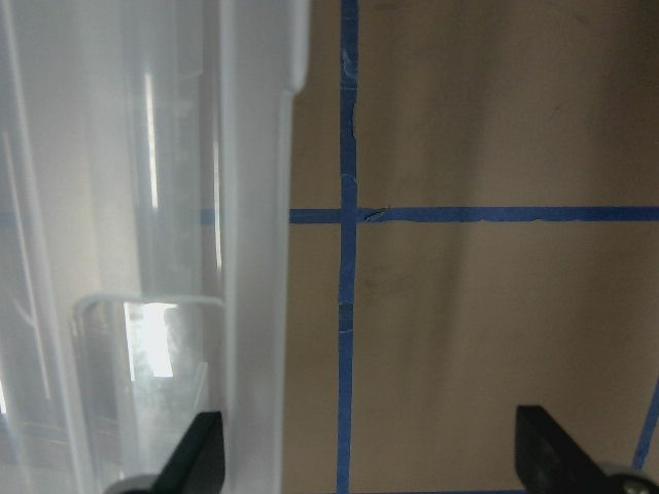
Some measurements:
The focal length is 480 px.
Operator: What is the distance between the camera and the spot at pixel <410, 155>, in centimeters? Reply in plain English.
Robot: The z-distance from the camera to the spot at pixel <410, 155> is 29.2 centimeters.
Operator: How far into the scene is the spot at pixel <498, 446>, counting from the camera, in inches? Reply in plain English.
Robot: The spot at pixel <498, 446> is at a depth of 14.7 inches.
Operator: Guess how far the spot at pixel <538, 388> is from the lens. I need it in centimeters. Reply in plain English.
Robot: The estimated depth of the spot at pixel <538, 388> from the camera is 35.4 centimeters.
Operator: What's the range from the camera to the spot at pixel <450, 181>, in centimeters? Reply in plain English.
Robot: The spot at pixel <450, 181> lies at roughly 29.8 centimeters from the camera.
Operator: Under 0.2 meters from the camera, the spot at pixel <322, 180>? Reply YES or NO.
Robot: NO
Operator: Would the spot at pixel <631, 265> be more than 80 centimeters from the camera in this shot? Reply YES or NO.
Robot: NO
